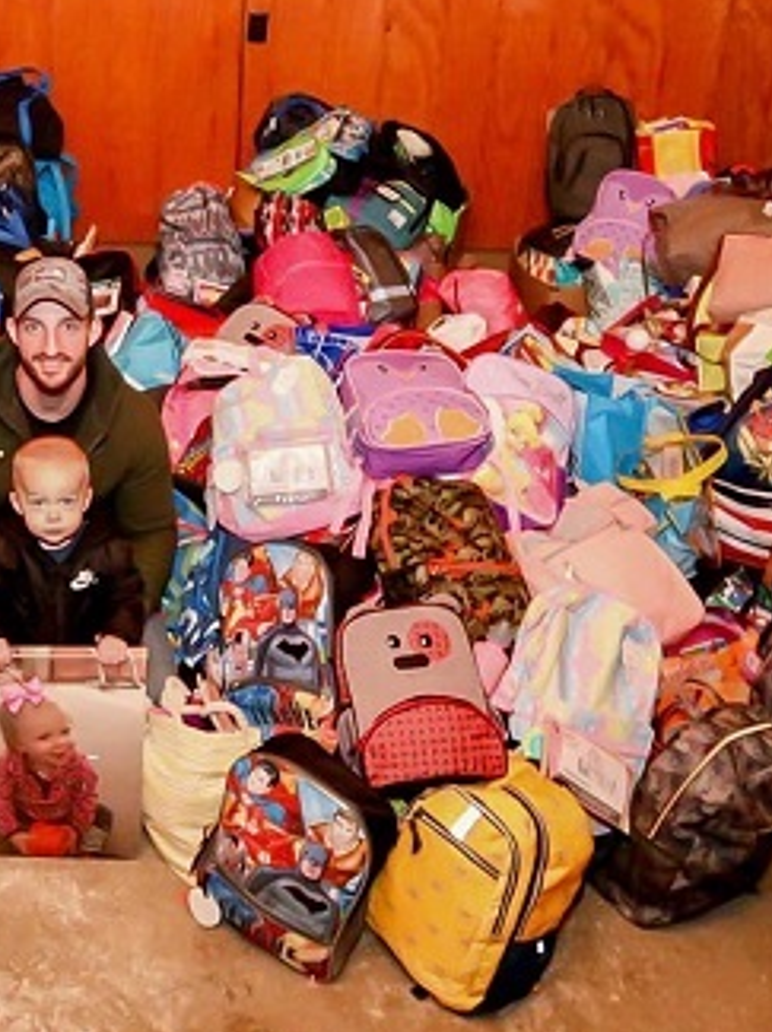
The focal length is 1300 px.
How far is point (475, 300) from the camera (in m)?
4.50
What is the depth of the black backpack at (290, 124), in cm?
485.4
